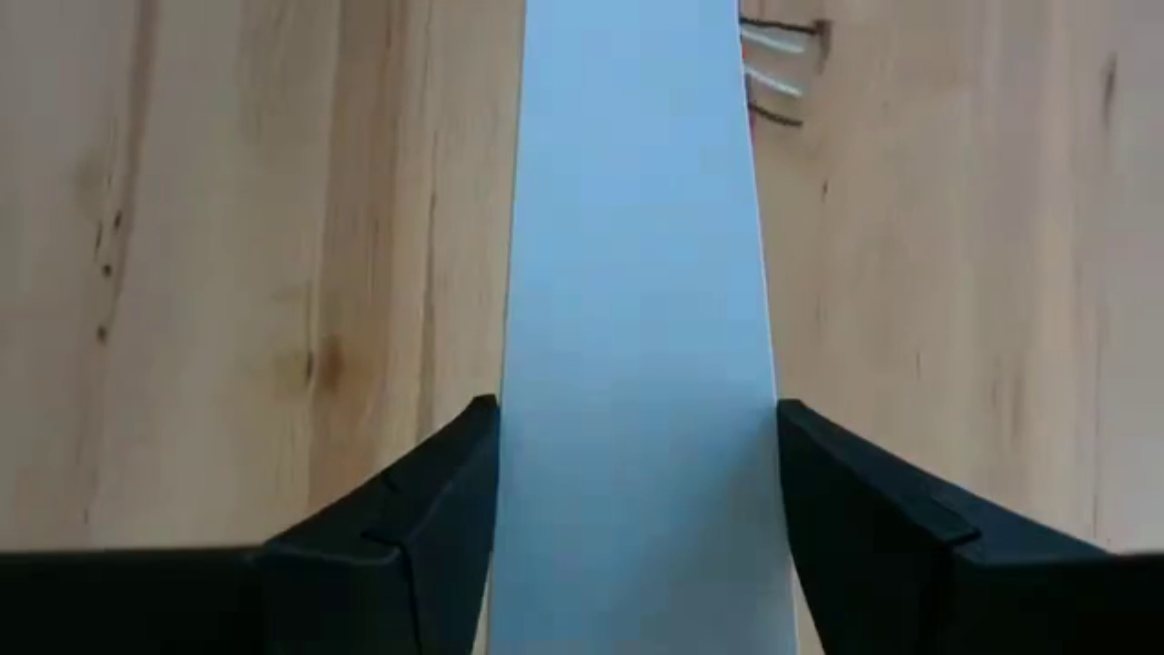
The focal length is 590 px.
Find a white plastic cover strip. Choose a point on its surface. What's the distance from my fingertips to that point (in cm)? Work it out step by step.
Where the fingertips would meet: at (639, 430), depth ≈ 10.9 cm
White plastic cover strip: at (641, 557), depth ≈ 9.3 cm
Forward = object depth − fingertip depth = 9.3 − 10.9 = -1.6 cm
Right of the fingertips ≈ -0.1 cm
Down from the fingertips ≈ 1.8 cm
Total distance = √(forward² + right² + down²) = √((-1.6)² + (-0.1)² + 1.8²) = 2.4 cm
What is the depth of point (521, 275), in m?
0.107
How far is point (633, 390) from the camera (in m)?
0.101
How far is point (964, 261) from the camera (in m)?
0.231
